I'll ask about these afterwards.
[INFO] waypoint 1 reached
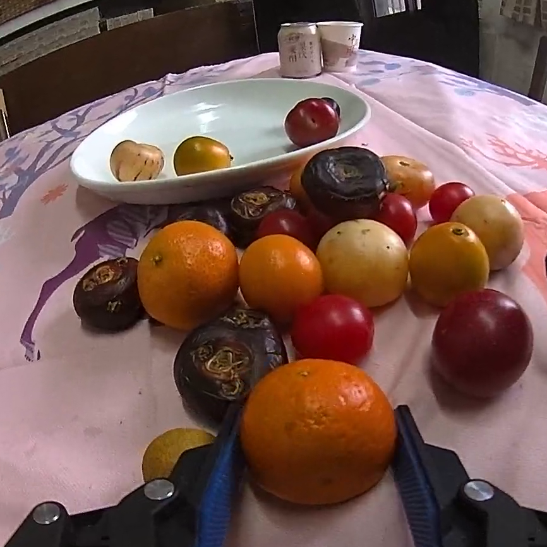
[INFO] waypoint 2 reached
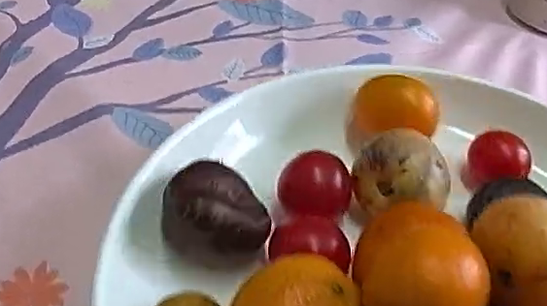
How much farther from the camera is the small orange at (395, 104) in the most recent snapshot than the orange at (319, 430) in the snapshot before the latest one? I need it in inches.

6.8 in

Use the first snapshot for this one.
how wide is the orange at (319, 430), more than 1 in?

yes

